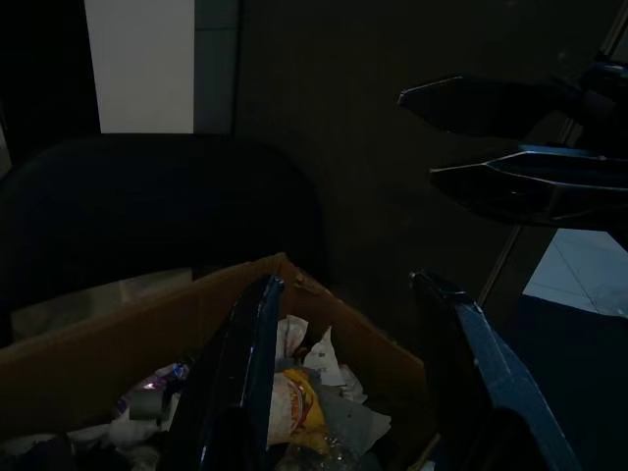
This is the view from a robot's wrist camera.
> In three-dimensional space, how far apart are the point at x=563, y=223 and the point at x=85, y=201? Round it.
46 centimetres
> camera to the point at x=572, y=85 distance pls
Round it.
18 centimetres
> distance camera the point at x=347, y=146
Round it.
60 centimetres
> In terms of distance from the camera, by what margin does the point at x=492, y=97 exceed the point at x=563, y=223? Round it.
6 centimetres
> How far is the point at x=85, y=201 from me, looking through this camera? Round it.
44 centimetres
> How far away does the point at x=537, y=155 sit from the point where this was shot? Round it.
12 centimetres
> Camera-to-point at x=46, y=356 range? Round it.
36 centimetres
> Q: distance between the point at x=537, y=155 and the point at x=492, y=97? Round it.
8 centimetres
